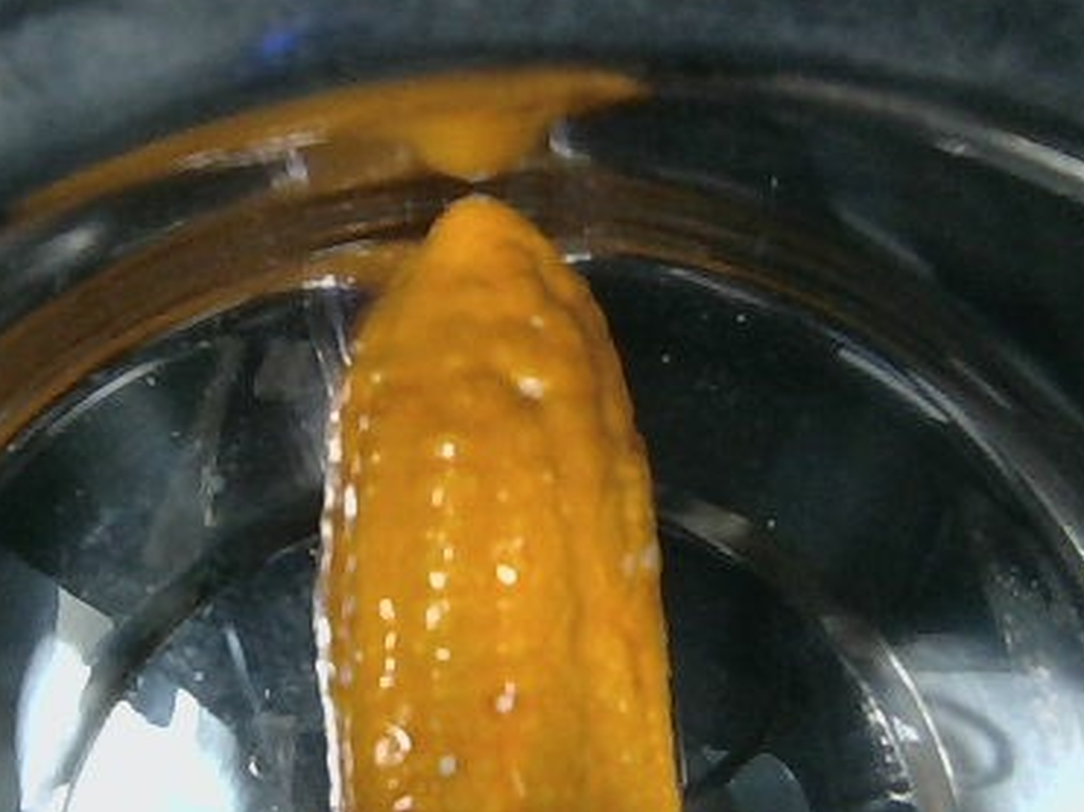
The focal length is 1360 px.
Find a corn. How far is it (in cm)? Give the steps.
Location: (492, 609)
Opposite edges: (329, 699), (664, 684)
Apparent span = sqrt((664 - 329)^2 + (699 - 684)^2) = 335 px
Physical span ≈ 3.9 cm
Depth = focal length * physical span / apparent span = 1360 * 3.9 / 335 = 15.8 cm
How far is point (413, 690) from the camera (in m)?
0.154
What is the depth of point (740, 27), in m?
0.141
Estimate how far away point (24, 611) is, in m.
0.197
